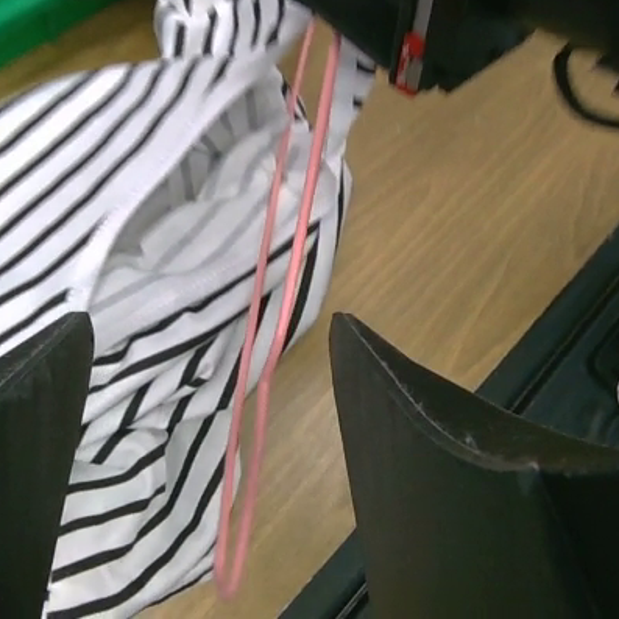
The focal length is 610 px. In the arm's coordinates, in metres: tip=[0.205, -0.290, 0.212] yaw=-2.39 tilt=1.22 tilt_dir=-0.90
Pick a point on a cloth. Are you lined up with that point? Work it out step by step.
Cloth: at (102, 194)
Spot straight below the gripper: (156, 395)
Error right in the picture ~ -0.031 m
Error up in the picture ~ 0.103 m
Picture right, in the arm's axes = (cos(yaw), sin(yaw)) = (cos(-2.39), sin(-2.39)) = (-0.731, -0.683)
Picture up, in the arm's axes = (-sin(yaw), cos(yaw)) = (0.683, -0.731)
Move = error right * picture right + error up * picture up = -0.031 * (-0.731, -0.683) + 0.103 * (0.683, -0.731) = (0.093, -0.054) m
New position = tip + move = (0.205, -0.290) + (0.093, -0.054) = (0.298, -0.344) m
Length of the move = sqrt(0.093**2 + (-0.054)**2) = 0.108 m
Lined up (within 0.02 m)? 0.108 >= 0.02, so no
